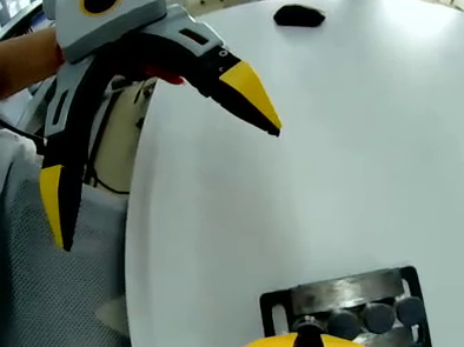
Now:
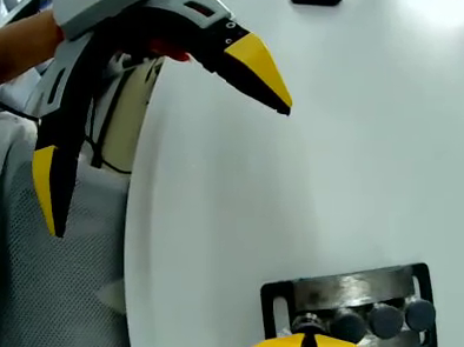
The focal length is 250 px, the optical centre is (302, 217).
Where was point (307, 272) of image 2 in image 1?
[300, 278]
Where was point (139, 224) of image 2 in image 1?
[139, 240]
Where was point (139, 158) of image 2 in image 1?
[136, 177]
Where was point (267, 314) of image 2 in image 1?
[267, 321]
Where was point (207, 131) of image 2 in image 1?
[202, 150]
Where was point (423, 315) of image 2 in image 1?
[414, 311]
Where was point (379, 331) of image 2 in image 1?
[373, 328]
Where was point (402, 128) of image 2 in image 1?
[385, 141]
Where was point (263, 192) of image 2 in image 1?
[257, 207]
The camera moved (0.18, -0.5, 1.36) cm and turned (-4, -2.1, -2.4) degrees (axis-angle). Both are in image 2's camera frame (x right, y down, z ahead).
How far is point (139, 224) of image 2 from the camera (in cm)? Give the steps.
In image 1: (139, 240)
Lens distortion: too large to triangulate
Depth by eye ≈ 22.1 cm
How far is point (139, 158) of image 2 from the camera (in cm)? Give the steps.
In image 1: (136, 177)
Lens distortion: too large to triangulate
Depth by eye ≈ 24.5 cm
